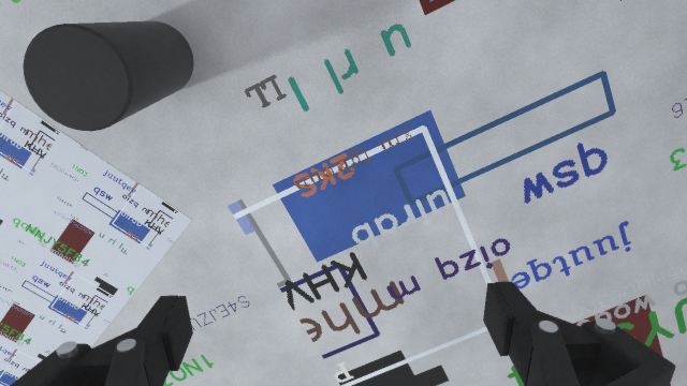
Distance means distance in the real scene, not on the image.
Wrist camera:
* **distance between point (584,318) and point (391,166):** 6.3 in
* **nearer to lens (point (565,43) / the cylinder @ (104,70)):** The cylinder @ (104,70)
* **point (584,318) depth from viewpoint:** 11.1 in
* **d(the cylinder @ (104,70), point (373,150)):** 5.1 in
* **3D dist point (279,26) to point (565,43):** 5.4 in
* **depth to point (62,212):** 9.5 in
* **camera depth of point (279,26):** 8.4 in
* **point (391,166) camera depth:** 9.5 in
